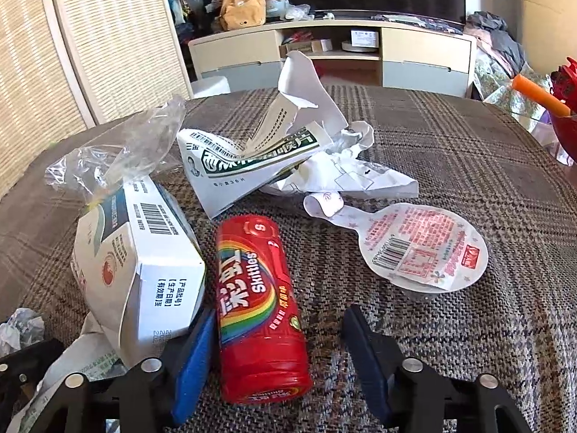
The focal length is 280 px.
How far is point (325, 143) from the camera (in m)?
0.130
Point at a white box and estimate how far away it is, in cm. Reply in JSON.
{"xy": [137, 262], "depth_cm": 7.6}
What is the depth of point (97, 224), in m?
0.102
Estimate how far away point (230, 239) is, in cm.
13.3
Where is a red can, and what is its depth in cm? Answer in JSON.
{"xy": [263, 351], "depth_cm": 9.3}
